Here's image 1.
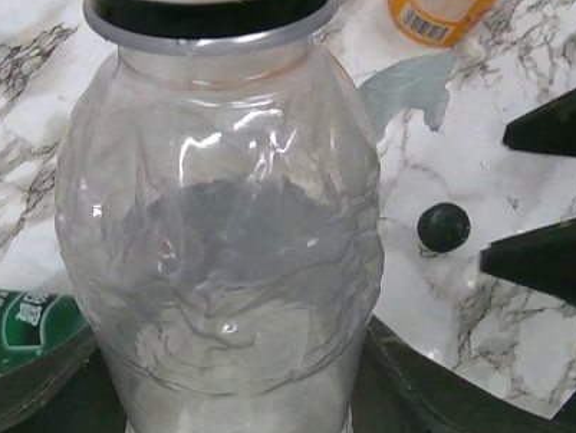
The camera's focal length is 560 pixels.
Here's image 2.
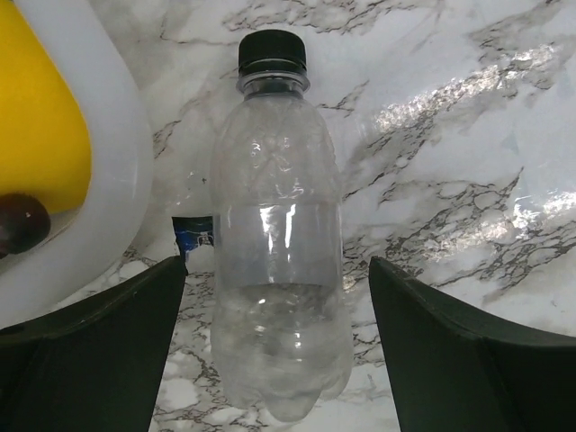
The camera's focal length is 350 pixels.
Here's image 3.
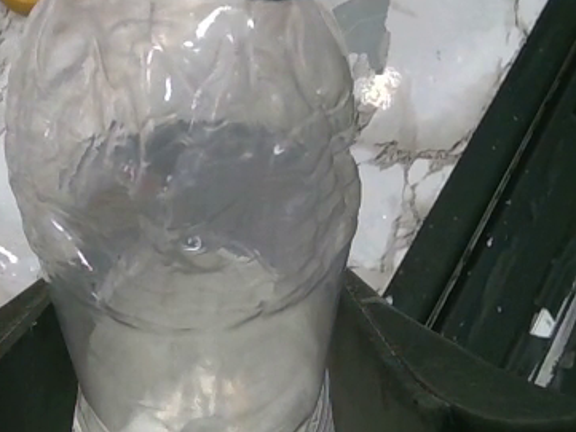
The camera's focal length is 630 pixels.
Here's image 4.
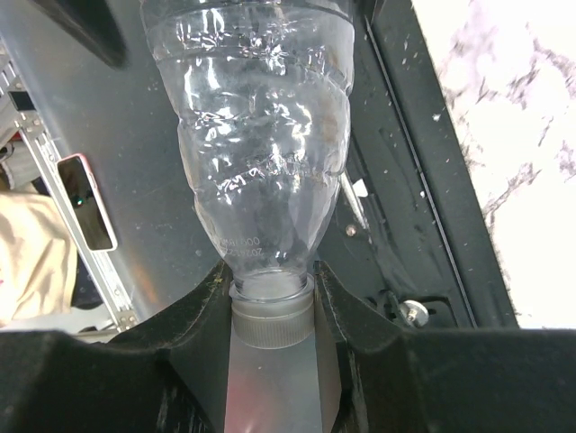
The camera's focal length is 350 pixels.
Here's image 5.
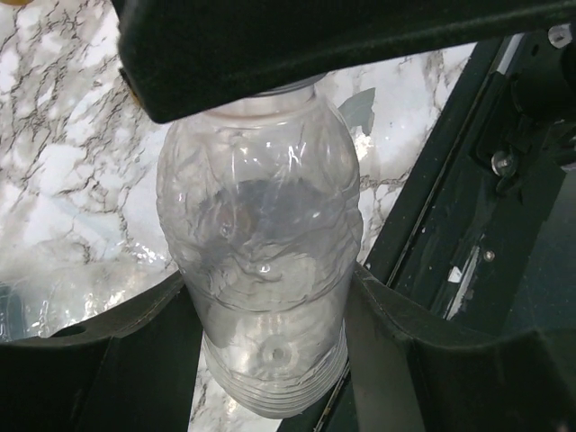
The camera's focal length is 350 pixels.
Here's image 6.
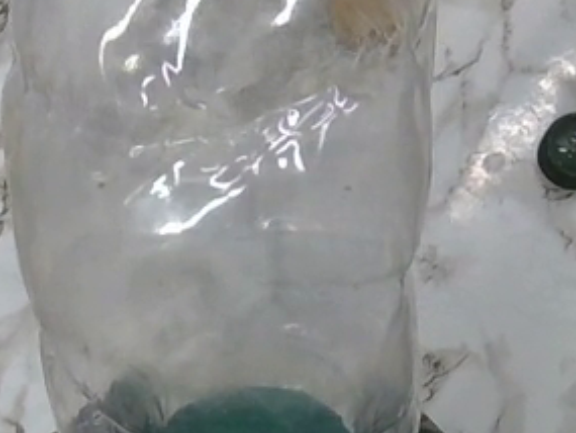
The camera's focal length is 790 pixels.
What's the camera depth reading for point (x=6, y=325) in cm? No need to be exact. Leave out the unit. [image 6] 34
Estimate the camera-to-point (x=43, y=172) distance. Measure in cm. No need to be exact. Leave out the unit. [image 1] 33
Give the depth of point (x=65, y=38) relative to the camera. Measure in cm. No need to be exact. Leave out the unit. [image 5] 28
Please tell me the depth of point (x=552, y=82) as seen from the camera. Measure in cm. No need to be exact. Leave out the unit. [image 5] 33
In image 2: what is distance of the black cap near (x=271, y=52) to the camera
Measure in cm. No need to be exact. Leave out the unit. 14
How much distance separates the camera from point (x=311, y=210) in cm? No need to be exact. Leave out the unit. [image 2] 15
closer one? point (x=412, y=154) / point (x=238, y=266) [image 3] point (x=238, y=266)
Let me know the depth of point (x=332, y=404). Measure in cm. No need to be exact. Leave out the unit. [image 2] 21
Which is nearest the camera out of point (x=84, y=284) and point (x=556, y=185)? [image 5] point (x=84, y=284)
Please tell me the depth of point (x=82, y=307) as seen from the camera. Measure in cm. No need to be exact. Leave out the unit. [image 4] 104
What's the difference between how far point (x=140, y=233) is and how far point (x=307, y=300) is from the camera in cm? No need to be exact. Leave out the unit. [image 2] 5
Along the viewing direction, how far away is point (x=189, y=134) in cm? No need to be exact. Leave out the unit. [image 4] 11
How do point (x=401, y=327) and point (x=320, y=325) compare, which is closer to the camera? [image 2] point (x=401, y=327)
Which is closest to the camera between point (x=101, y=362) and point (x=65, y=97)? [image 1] point (x=101, y=362)
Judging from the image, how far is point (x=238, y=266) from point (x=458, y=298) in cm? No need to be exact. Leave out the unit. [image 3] 29
